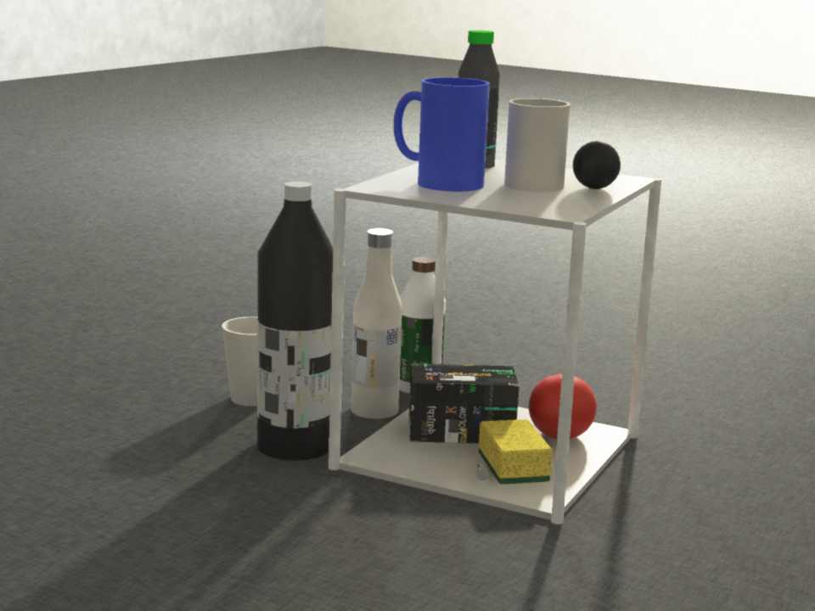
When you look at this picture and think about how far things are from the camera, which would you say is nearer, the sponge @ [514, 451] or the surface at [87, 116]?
The sponge @ [514, 451].
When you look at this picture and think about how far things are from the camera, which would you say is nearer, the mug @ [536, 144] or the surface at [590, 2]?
The mug @ [536, 144].
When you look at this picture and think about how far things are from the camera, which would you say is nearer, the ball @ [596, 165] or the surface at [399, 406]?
The ball @ [596, 165].
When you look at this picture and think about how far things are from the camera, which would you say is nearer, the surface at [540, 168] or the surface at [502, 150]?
The surface at [540, 168].
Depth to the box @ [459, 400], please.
5 ft.
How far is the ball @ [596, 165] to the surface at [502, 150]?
7 ft.
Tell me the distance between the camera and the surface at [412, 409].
5 ft.
